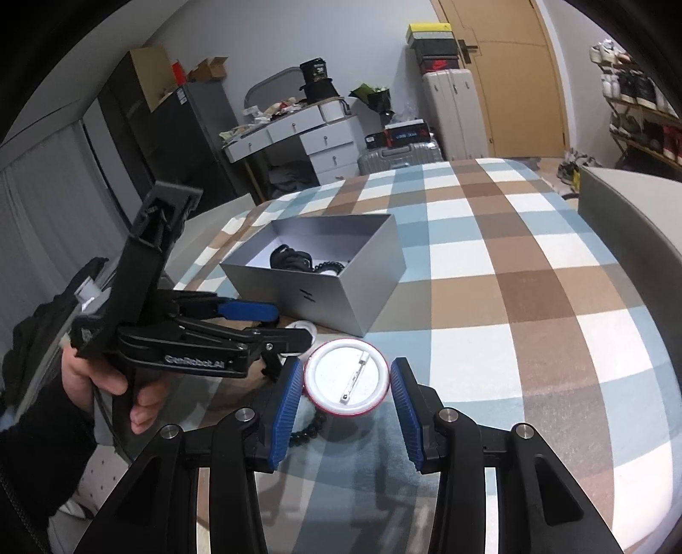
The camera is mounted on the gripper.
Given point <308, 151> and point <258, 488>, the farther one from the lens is point <308, 151>.
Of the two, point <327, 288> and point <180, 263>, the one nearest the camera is point <327, 288>.
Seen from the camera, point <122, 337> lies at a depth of 104 mm.
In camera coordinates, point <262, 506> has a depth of 127 mm.
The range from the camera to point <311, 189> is 643 mm.
